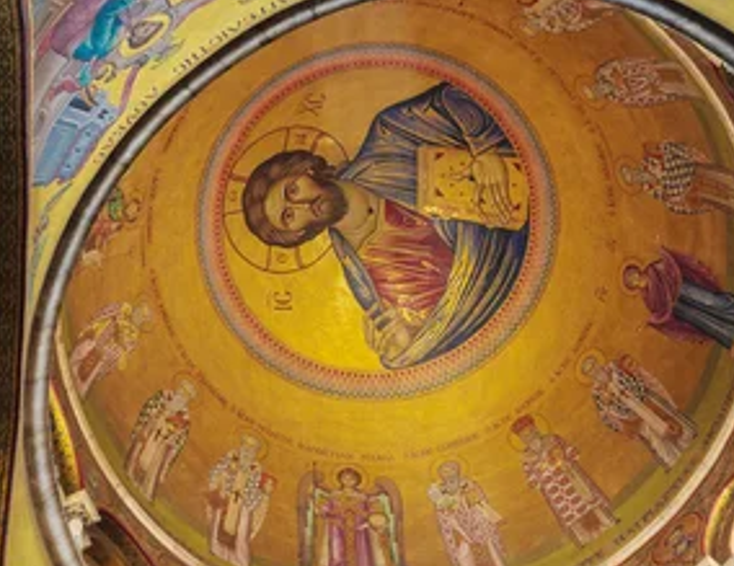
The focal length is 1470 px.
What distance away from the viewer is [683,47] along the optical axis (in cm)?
1500

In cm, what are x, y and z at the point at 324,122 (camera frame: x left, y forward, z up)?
(49, 1780, 190)

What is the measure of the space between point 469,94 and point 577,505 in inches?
198

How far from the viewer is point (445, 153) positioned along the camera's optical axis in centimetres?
1809

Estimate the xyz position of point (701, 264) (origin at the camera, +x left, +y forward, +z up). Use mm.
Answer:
(-3805, 16518, 215)

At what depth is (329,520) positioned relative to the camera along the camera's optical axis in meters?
17.4

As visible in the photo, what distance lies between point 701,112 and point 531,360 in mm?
3935

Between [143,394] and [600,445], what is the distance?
210 inches

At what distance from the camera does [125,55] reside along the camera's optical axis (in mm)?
9995

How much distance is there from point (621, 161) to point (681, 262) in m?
1.40

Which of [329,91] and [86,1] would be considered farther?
[329,91]

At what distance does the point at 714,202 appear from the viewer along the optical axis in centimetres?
1618

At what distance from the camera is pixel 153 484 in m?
16.2

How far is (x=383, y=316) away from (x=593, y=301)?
2649mm

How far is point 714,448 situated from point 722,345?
1183mm

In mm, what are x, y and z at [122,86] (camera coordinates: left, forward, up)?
(1627, 10208, 1310)

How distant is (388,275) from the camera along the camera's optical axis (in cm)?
1833

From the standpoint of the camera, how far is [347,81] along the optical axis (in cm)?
1758

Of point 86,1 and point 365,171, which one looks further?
point 365,171

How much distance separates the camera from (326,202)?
1819 centimetres

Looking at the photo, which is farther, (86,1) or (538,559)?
(538,559)
